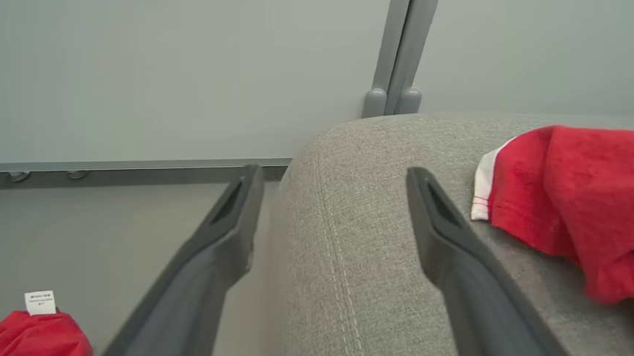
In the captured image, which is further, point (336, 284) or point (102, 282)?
point (102, 282)

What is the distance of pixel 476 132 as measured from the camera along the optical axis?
0.327 metres

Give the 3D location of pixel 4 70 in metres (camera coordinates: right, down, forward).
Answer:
(-0.454, -0.154, 0.501)

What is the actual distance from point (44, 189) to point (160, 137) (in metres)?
0.263

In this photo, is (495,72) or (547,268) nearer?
(547,268)

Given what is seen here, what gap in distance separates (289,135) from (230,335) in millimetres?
336

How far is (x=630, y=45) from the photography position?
628mm

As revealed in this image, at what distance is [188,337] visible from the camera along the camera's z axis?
0.067 meters

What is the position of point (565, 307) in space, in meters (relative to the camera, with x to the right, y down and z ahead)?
(0.137, 0.071, 0.198)

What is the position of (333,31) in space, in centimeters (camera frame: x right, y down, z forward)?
(2.6, -22.5, 53.9)

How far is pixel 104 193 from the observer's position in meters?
0.684

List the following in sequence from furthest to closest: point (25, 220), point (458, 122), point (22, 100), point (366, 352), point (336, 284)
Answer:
point (25, 220) → point (22, 100) → point (458, 122) → point (336, 284) → point (366, 352)

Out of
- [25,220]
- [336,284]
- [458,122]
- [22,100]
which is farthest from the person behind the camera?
[25,220]

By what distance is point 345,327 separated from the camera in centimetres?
21.9

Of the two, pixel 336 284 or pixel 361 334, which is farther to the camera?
pixel 336 284

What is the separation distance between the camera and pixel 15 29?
18.33 inches

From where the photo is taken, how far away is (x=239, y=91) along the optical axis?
0.585 metres

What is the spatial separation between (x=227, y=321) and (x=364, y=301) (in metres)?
0.374

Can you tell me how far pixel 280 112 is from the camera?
2.043 feet

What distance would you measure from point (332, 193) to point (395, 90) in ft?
1.297

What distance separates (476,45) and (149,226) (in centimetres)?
64.2

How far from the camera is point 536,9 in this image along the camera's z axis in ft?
1.821

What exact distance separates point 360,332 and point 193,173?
60.9cm
